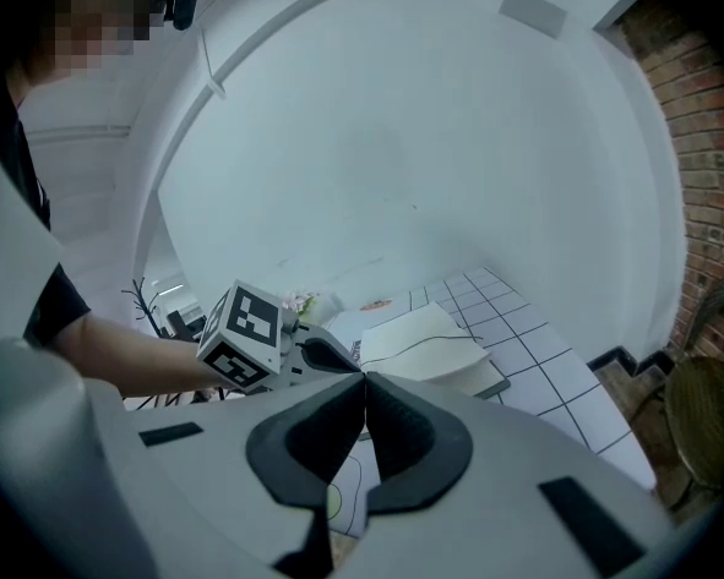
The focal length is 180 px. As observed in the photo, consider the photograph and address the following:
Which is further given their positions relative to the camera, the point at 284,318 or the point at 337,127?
the point at 337,127

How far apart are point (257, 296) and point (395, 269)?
0.509m

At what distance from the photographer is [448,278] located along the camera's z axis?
0.574m

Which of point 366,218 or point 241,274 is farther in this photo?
point 241,274

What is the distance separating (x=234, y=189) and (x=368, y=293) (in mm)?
799

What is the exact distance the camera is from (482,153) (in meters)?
0.418

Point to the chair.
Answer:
(708, 427)

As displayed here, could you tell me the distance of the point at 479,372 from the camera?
0.754 feet

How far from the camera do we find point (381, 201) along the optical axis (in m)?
0.566

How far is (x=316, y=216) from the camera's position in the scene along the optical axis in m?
0.648

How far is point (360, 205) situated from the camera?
0.589 metres

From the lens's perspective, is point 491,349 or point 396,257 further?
point 396,257

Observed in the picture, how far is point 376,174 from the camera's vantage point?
1.763 ft

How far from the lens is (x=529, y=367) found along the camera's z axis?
188 millimetres

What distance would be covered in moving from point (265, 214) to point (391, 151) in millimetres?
566

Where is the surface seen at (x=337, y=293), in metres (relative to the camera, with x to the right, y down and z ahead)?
(-0.098, 0.015, 0.734)

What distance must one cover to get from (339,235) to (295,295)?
0.868ft

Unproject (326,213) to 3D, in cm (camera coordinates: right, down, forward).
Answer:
(-13.0, -27.6, 63.5)
